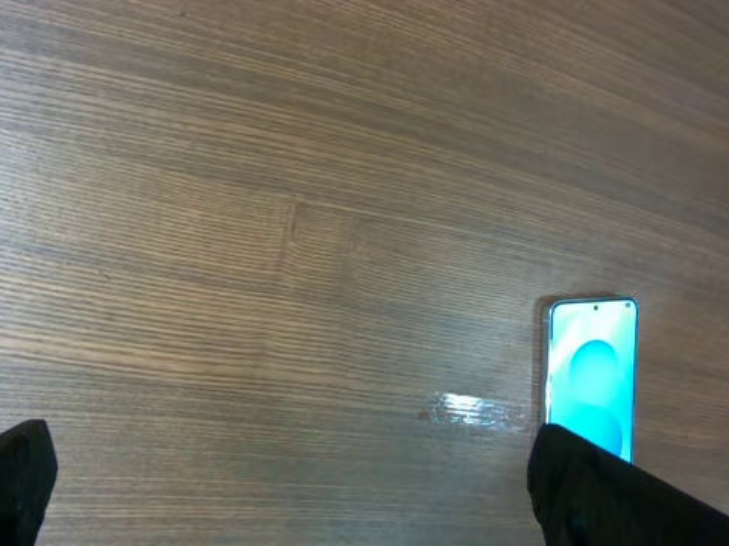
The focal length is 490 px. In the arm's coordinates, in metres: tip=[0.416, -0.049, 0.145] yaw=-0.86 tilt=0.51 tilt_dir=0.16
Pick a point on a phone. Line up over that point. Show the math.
Phone: at (591, 361)
Spot straight below the gripper: (208, 331)
Error right in the picture ≈ 0.237 m
Error up in the picture ≈ -0.025 m
Picture right, in the arm's axes = (cos(yaw), sin(yaw)) = (cos(-0.86), sin(-0.86)) = (0.652, -0.758)
Picture up, in the arm's axes = (-sin(yaw), cos(yaw)) = (0.758, 0.652)
Move = error right * picture right + error up * picture up = 0.237 * (0.652, -0.758) + (-0.025) * (0.758, 0.652) = (0.136, -0.196) m
Target = tip + move = (0.416, -0.049) + (0.136, -0.196) = (0.552, -0.245) m
Distance to move = sqrt(0.136^2 + (-0.196)^2) = 0.239 m
Lined up before the move (within 0.02 m)? 0.239 >= 0.02, so no
